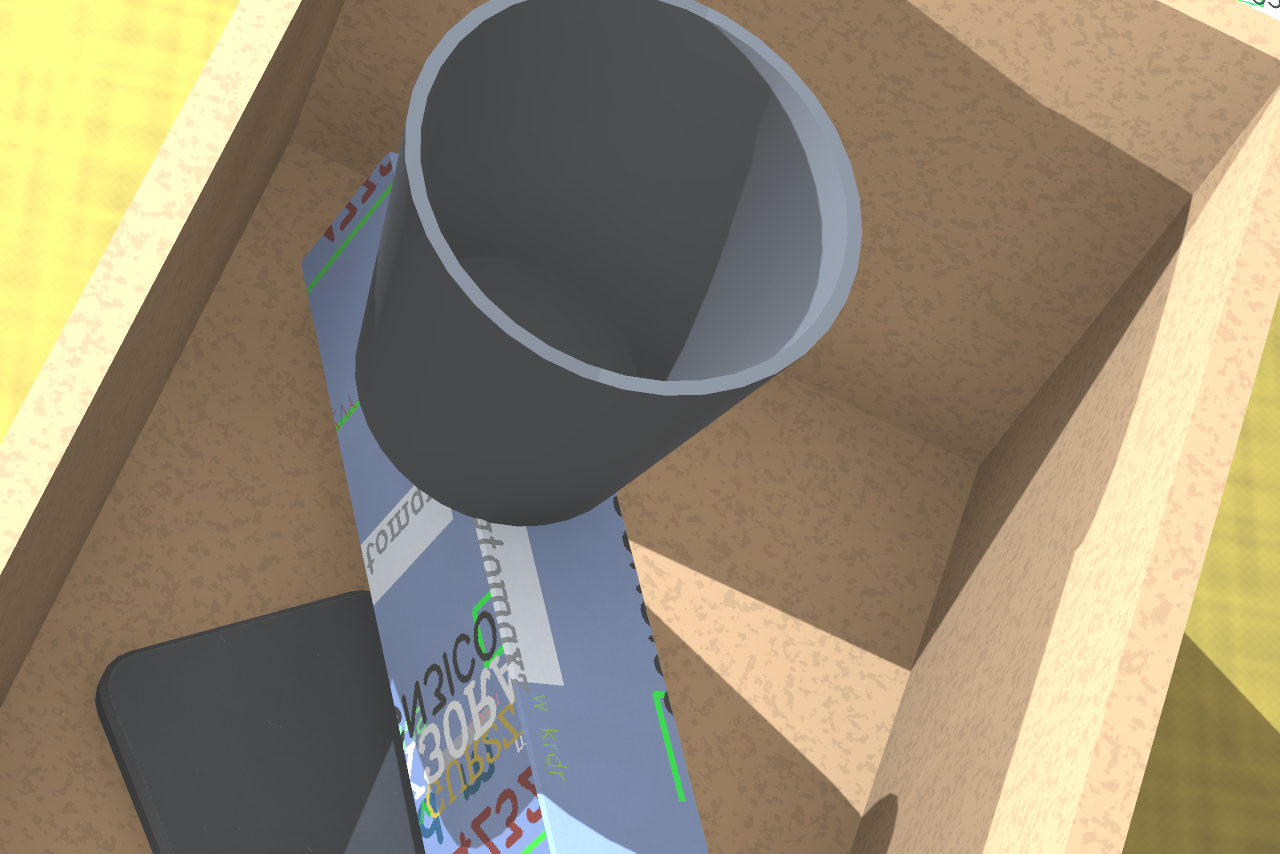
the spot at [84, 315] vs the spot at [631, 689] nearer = spot at [84, 315]
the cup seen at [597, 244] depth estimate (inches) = 29.4
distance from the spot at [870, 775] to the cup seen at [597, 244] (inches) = 5.5
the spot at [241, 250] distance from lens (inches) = 32.0
